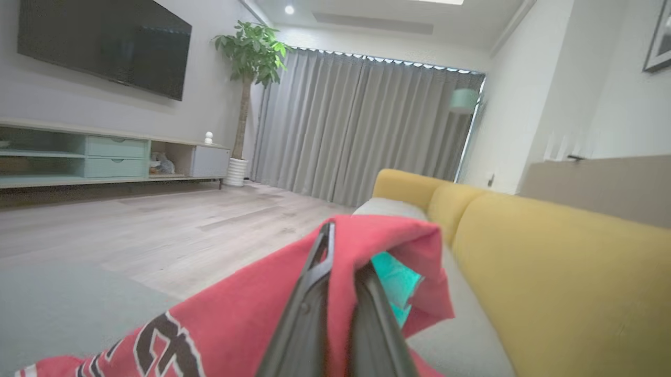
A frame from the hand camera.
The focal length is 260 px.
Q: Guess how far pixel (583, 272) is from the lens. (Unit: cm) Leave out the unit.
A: 46.9
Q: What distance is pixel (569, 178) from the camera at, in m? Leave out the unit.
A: 1.092
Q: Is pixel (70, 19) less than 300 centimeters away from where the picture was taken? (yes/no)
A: yes
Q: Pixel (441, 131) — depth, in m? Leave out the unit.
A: 3.349
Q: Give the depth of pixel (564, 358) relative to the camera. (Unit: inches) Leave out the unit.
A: 17.4
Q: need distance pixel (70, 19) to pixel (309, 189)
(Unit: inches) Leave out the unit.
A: 111.2
